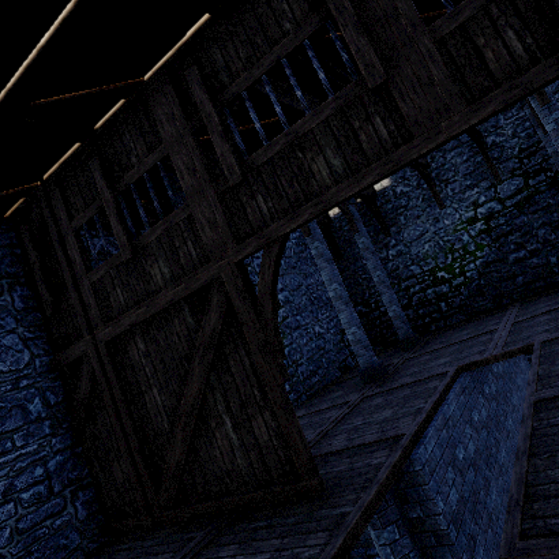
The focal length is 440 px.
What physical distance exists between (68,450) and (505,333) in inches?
357

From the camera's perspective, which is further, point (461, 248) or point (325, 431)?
point (461, 248)

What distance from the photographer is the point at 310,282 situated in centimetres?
1598

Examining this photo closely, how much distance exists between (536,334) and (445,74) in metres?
6.66

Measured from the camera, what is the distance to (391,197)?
16216 millimetres

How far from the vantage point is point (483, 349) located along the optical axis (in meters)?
9.36

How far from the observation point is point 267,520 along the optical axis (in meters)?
5.52

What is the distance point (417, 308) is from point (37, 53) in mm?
14294

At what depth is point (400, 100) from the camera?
4.14 meters

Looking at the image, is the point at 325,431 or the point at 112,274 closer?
the point at 112,274

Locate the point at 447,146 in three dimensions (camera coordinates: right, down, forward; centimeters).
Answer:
(601, -477, 1489)

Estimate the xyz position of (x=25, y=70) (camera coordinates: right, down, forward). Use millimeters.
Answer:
(-2932, -2443, 5050)

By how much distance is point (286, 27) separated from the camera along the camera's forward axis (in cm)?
477

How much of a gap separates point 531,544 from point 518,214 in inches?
522

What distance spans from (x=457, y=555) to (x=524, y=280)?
35.1 ft

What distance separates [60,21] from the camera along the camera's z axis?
4.61 meters

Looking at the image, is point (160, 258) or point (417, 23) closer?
point (417, 23)

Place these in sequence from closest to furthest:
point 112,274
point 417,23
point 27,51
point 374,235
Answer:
1. point 417,23
2. point 27,51
3. point 112,274
4. point 374,235

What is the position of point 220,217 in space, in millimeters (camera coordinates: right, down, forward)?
(-741, -811, 5551)

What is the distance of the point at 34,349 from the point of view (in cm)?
788

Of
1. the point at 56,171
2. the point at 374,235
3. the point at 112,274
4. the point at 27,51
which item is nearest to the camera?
the point at 27,51

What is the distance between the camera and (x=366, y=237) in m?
14.3

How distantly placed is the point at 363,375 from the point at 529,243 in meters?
7.48
